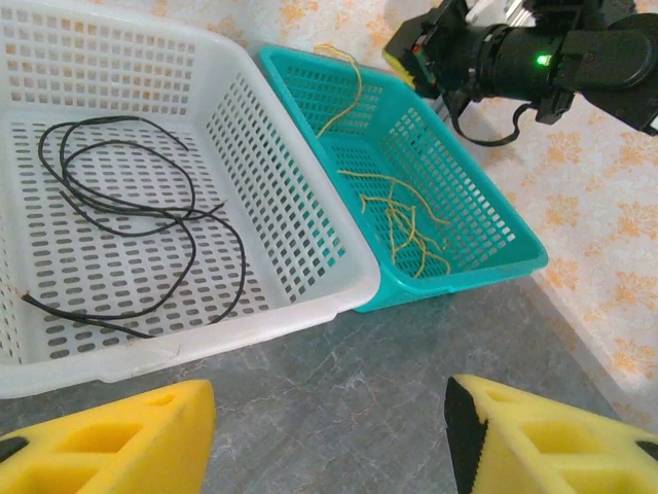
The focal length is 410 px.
> Depth of the spot at [570, 72] from the viewer? A rough figure will do.
~28 centimeters
> Compute the depth of the spot at [436, 95] in camera coordinates. A rough figure will do.
~41 centimeters
> Please compute the straight-line distance between the spot at [269, 82] and the spot at [66, 245]. A rough figure will do.
~26 centimeters
> I'd like to know which is nearer the camera: the spot at [507, 287] or the spot at [269, 82].
The spot at [269, 82]
> At what distance from the camera does the spot at [66, 245] appear? A rough figure will do.
~32 centimeters
> Along the viewing direction, how far away is the spot at [433, 472]? A rough figure will do.
~35 centimeters
